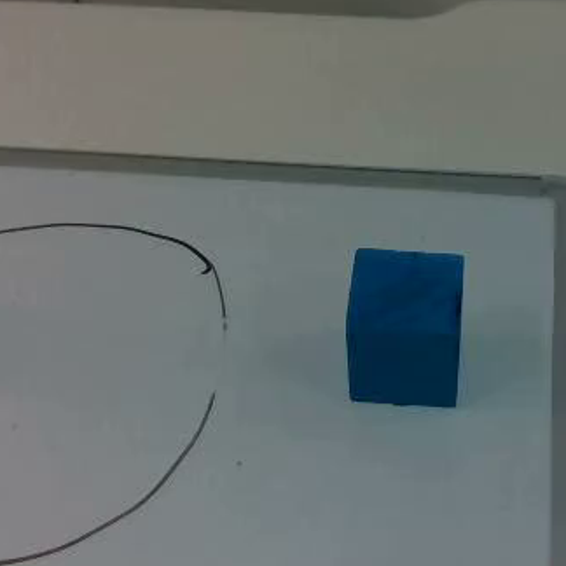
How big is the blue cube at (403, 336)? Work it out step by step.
Actual size ≈ 6.8 cm
Opposite edges: (400, 403), (407, 251)
Apparent size = √((407 - 400)² + (403 - 251)²) = 152 px
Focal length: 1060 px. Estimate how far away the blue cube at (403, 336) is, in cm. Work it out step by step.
Distance = focal length · actual size / apparent size = 1060 · 6.8 / 152 = 47.4 cm
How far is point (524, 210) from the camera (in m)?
0.57
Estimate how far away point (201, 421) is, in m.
0.47
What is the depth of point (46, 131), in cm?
61.8
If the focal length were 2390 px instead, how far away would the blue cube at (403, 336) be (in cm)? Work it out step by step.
Distance = focal length · actual size / apparent size = 2390 · 6.8 / 152 = 106.9 cm
